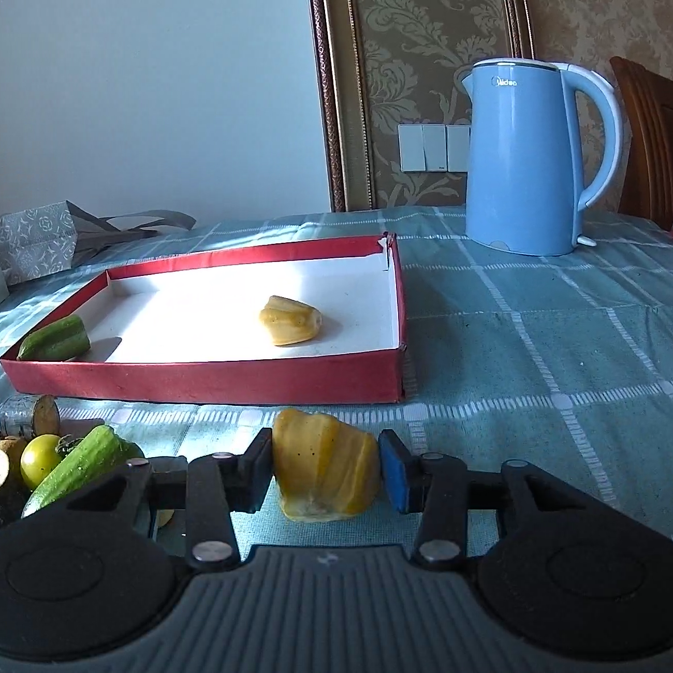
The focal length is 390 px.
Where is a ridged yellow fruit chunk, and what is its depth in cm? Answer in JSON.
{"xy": [325, 461], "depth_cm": 12.3}
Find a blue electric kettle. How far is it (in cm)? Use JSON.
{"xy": [527, 197], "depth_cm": 36.9}
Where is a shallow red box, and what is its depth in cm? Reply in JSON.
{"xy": [147, 314], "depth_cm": 33.5}
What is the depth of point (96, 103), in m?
0.638
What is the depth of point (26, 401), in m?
0.183
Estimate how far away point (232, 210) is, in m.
0.739
